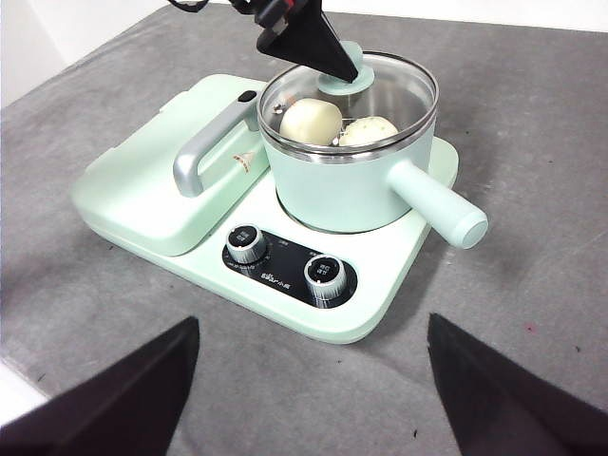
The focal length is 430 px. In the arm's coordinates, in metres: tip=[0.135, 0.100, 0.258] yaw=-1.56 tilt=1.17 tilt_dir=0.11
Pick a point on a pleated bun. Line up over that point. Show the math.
Pleated bun: at (368, 131)
Spot straight below the gripper: below the picture
Gap right in the picture ≈ 0.027 m
Gap up in the picture ≈ 0.269 m
Picture right, in the arm's axes = (cos(yaw), sin(yaw)) = (cos(-1.56), sin(-1.56)) = (0.011, -1.000)
Picture up, in the arm's axes = (-sin(yaw), cos(yaw)) = (1.000, 0.011)
Move = gap right · picture right + gap up · picture up = 0.027 · (0.011, -1.000) + 0.269 · (1.000, 0.011) = (0.269, -0.024) m
Target = tip + move = (0.135, 0.100) + (0.269, -0.024) = (0.404, 0.076) m
Distance to move = √(0.269² + (-0.024)²) = 0.270 m
Already lined up (within 0.02 m)? 0.270 ≥ 0.02, so no
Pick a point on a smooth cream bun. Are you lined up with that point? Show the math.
Smooth cream bun: at (310, 121)
Spot straight below the gripper: below the picture
Gap right in the picture ≈ -0.025 m
Gap up in the picture ≈ 0.290 m
Picture right, in the arm's axes = (cos(yaw), sin(yaw)) = (cos(-1.56), sin(-1.56)) = (0.011, -1.000)
Picture up, in the arm's axes = (-sin(yaw), cos(yaw)) = (1.000, 0.011)
Move = gap right · picture right + gap up · picture up = -0.025 · (0.011, -1.000) + 0.290 · (1.000, 0.011) = (0.290, 0.028) m
Target = tip + move = (0.135, 0.100) + (0.290, 0.028) = (0.425, 0.128) m
Distance to move = √(0.290² + 0.028²) = 0.291 m
Lined up (within 0.02 m)? 0.291 ≥ 0.02, so no
